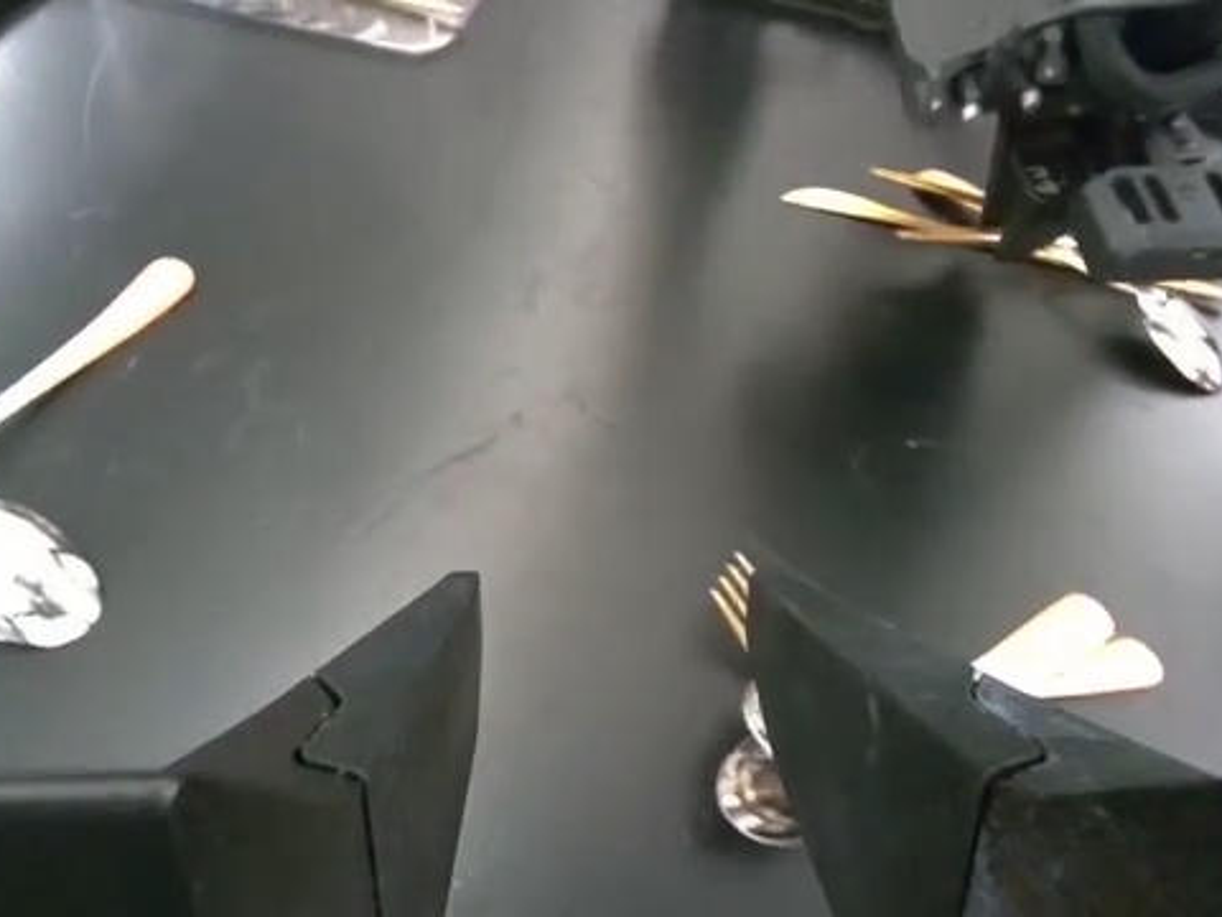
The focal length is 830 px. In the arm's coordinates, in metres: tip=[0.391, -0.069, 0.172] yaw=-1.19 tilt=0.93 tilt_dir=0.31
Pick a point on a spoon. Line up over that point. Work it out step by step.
Spoon: at (11, 587)
Spot straight below the gripper: (526, 833)
Error right in the image ~ -0.176 m
Error up in the image ~ 0.072 m
Image right, in the arm's axes = (cos(yaw), sin(yaw)) = (cos(-1.19), sin(-1.19)) = (0.372, -0.928)
Image up, in the arm's axes = (-sin(yaw), cos(yaw)) = (0.928, 0.372)
Move = error right * image right + error up * image up = -0.176 * (0.372, -0.928) + 0.072 * (0.928, 0.372) = (0.001, 0.190) m
New position = tip + move = (0.391, -0.069) + (0.001, 0.190) = (0.392, 0.121) m
Length of the move = sqrt(0.001**2 + 0.190**2) = 0.190 m
Already lined up (within 0.02 m)? 0.190 >= 0.02, so no
